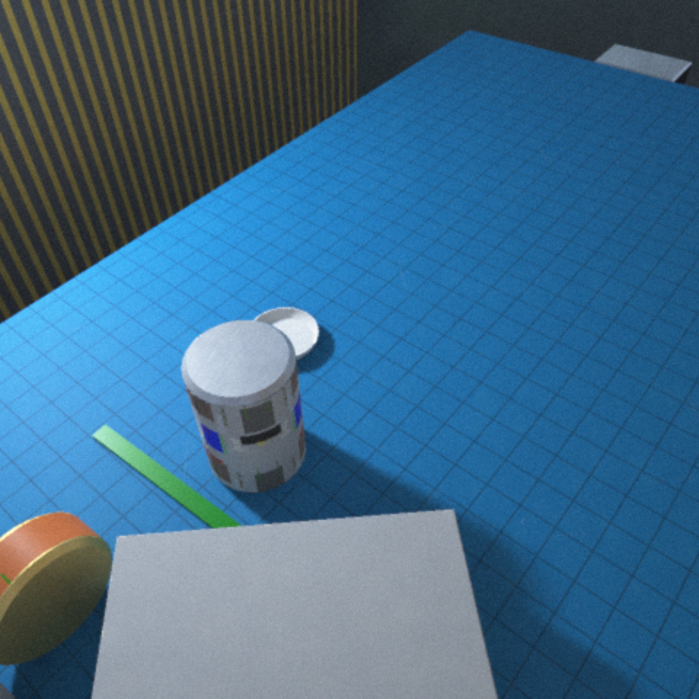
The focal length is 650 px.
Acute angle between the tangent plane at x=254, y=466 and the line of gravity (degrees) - 0 degrees
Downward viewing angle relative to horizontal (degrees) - 47 degrees
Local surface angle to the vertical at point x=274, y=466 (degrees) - 0 degrees
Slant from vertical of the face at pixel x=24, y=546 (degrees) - 80 degrees
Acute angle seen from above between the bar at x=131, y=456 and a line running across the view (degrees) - 36 degrees
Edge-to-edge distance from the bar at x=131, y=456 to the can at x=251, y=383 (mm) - 16 millimeters
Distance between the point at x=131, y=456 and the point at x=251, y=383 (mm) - 152 millimeters
